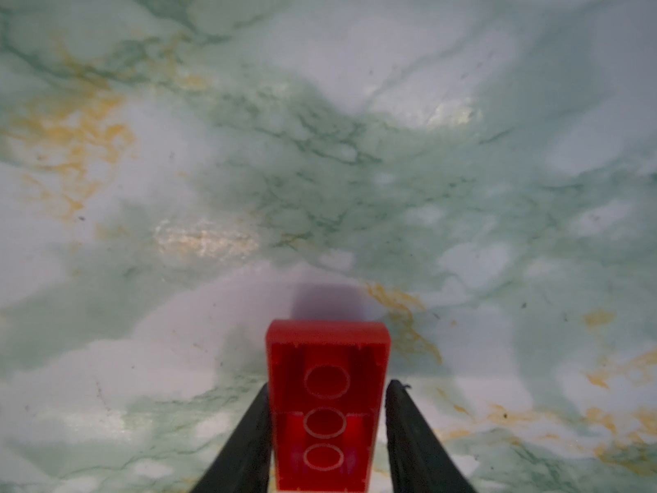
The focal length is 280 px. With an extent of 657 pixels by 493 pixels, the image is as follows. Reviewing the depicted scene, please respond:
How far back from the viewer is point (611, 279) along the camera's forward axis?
89 mm

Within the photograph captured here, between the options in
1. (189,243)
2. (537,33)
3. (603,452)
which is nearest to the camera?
(537,33)

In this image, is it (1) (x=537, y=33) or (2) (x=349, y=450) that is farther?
(2) (x=349, y=450)

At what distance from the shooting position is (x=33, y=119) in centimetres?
7.0

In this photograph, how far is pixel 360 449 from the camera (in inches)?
3.56

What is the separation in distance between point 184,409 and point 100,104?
0.105 m

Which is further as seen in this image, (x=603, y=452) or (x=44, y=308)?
(x=603, y=452)

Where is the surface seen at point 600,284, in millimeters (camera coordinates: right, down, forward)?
(88, 11, 90)

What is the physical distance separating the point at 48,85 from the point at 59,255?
0.046 m

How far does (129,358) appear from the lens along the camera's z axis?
103mm

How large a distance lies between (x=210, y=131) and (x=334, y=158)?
0.033m

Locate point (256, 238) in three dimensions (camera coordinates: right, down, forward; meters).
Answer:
(-0.022, -0.002, 0.083)

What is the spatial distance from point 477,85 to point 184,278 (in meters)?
0.098

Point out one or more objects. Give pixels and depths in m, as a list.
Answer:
- desk (298, 170): 0.075 m
- long red brick (326, 406): 0.080 m

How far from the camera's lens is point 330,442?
0.289 ft

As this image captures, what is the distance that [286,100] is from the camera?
6.8 centimetres

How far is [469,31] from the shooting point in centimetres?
6.3

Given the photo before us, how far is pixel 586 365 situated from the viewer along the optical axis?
10.4 cm
